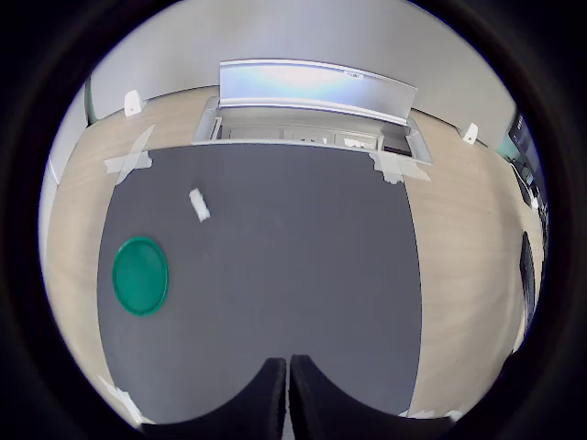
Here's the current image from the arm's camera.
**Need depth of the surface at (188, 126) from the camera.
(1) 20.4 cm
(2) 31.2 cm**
2

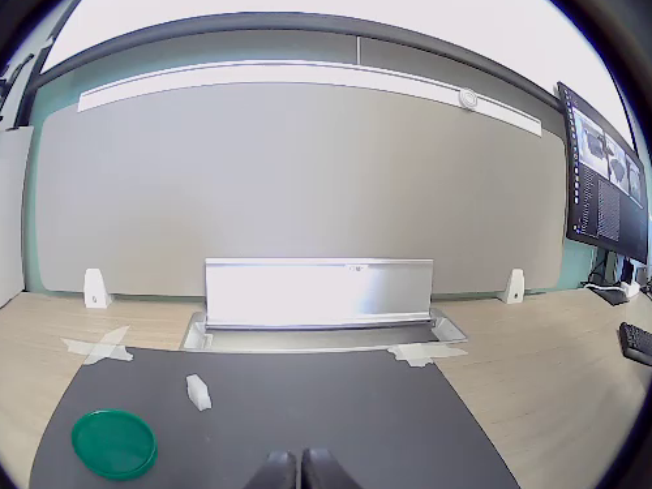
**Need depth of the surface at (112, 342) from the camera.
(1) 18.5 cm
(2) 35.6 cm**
2

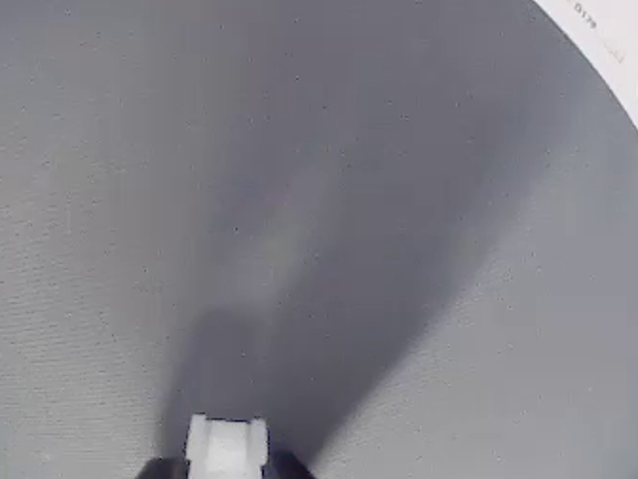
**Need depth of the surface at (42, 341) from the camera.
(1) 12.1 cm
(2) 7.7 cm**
2

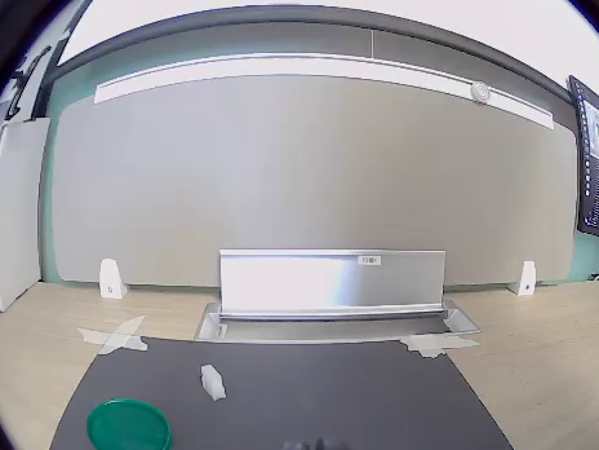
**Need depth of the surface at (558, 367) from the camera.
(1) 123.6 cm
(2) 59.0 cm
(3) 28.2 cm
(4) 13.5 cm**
3

